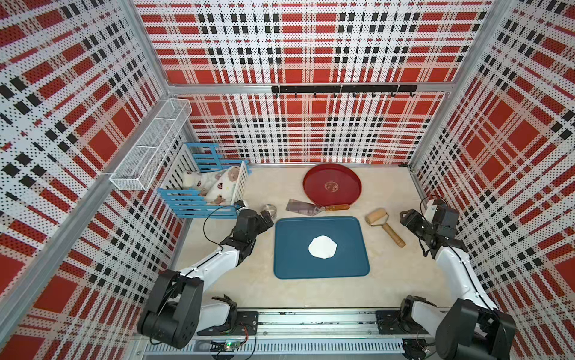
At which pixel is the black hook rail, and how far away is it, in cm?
(391, 89), 90.5 cm
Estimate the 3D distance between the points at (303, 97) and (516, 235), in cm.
90.2
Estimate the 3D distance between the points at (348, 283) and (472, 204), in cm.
57.2
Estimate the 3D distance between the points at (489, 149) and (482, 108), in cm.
15.7
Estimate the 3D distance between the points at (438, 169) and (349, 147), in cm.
45.2
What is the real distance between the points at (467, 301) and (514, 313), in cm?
47.4
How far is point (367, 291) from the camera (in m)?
0.83
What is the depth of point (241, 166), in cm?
110.2
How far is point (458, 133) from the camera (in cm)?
92.4
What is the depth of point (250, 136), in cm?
115.5
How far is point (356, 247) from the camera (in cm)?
92.1
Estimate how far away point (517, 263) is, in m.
0.68
